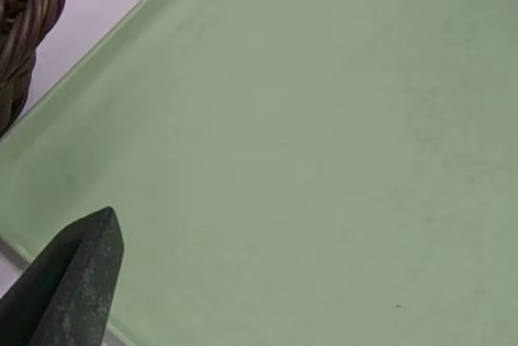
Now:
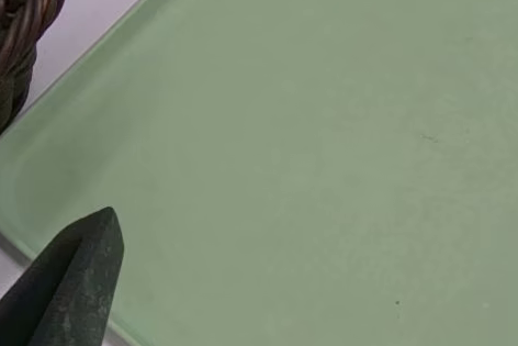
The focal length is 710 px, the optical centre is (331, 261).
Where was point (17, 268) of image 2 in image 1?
[15, 271]
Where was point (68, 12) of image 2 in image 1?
[68, 15]
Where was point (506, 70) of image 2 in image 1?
[506, 72]
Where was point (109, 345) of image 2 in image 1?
out of view
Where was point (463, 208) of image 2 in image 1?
[464, 210]
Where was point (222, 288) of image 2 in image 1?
[222, 291]
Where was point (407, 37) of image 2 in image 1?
[407, 39]
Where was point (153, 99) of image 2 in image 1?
[152, 102]
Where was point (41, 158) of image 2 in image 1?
[40, 162]
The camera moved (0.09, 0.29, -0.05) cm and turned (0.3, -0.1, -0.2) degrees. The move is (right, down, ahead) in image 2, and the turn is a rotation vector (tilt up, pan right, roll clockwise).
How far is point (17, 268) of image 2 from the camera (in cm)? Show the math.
Match in image 1: (15, 271)
Lens distortion: small
With the camera's turn undone = (15, 271) rotated by (-0.3, 0.1, 0.2) degrees = (16, 274)
Shift in y = 274 - 268 = 6 px, too small to triangulate
Depth: about 31.4 cm
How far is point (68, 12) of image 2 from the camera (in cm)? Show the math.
Match in image 1: (68, 15)
Lens distortion: small
With the camera's turn undone = (68, 15) rotated by (-0.3, 0.1, 0.2) degrees = (71, 18)
Shift in y = 18 - 12 = 6 px, too small to triangulate
Depth: about 34.5 cm
